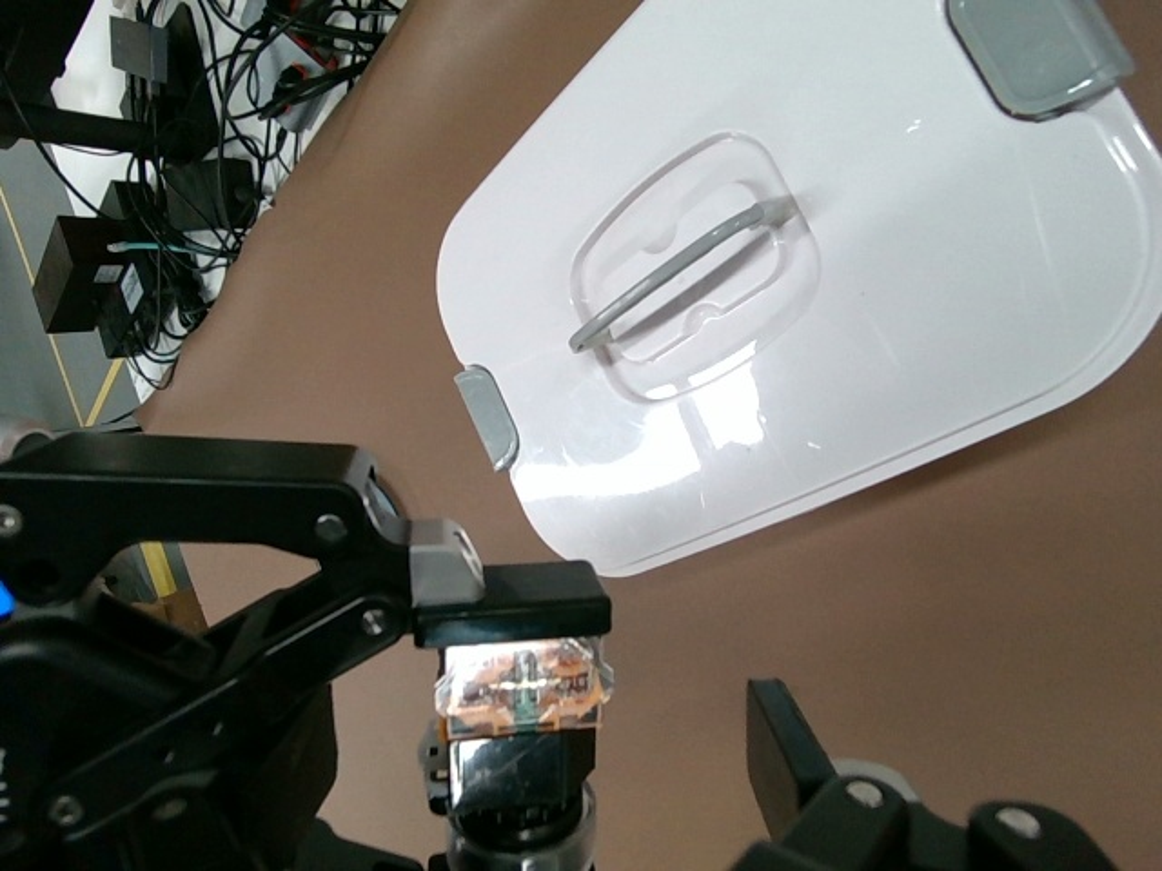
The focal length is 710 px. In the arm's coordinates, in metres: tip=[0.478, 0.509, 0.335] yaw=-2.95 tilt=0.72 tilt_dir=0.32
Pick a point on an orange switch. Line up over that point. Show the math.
Orange switch: pixel (521, 690)
Spot straight below the gripper: (932, 448)
Error right in the picture ≈ -0.027 m
Error up in the picture ≈ -0.018 m
Picture right, in the arm's axes = (cos(yaw), sin(yaw)) = (cos(-2.95), sin(-2.95)) = (-0.982, -0.190)
Picture up, in the arm's axes = (-sin(yaw), cos(yaw)) = (0.190, -0.982)
Move = error right × picture right + error up × picture up = -0.027 × (-0.982, -0.190) + (-0.018) × (0.190, -0.982) = (0.023, 0.023) m
Target = tip + move = (0.478, 0.509) + (0.023, 0.023) = (0.501, 0.532) m
Distance to move = √(0.023² + 0.023²) = 0.033 m
Already lined up (within 0.02 m)? 0.033 ≥ 0.02, so no
